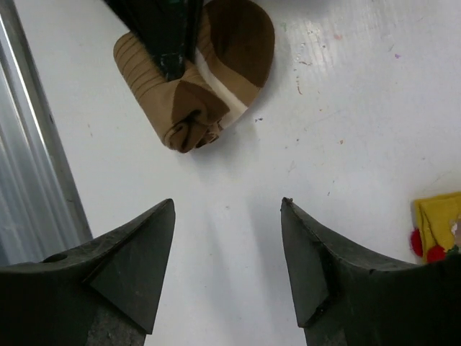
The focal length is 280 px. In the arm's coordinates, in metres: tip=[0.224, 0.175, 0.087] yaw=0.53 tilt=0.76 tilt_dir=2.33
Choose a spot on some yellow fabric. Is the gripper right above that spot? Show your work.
Yellow fabric: at (439, 212)
Spot straight below the gripper: (252, 180)
Gap right in the image ~ 0.130 m
Gap up in the image ~ -0.016 m
Image right, in the arm's axes = (cos(yaw), sin(yaw)) = (cos(0.53), sin(0.53)) = (0.863, 0.506)
Image up, in the arm's axes = (-sin(yaw), cos(yaw)) = (-0.506, 0.863)
Move = gap right * image right + gap up * image up = 0.130 * (0.863, 0.506) + (-0.016) * (-0.506, 0.863) = (0.120, 0.052) m
Target = tip + move = (0.224, 0.175) + (0.120, 0.052) = (0.344, 0.227) m
Distance to move = sqrt(0.120**2 + 0.052**2) = 0.131 m
Lined up (within 0.02 m)? 0.131 >= 0.02, so no
